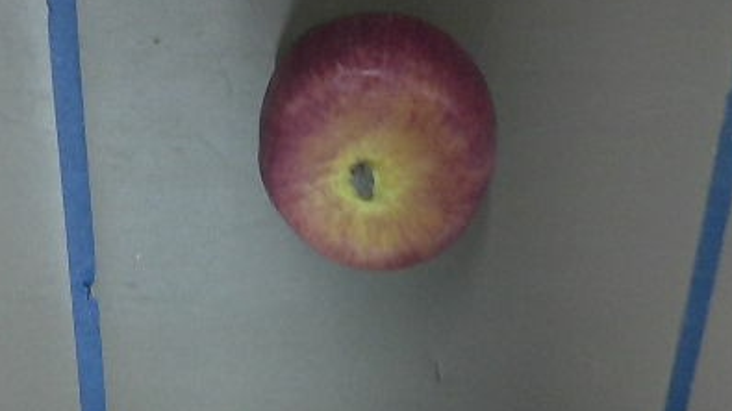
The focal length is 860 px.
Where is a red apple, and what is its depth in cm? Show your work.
Position in the image: (377, 117)
Opposite edges: (377, 13), (377, 269)
Apparent span = 269 − 13 = 256 px
Actual span ≈ 7.9 cm
Distance = focal length × actual span / apparent span = 860 × 7.9 / 256 = 26.5 cm
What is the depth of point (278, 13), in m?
0.29
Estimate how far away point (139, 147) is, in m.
0.31
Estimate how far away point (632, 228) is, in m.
0.33
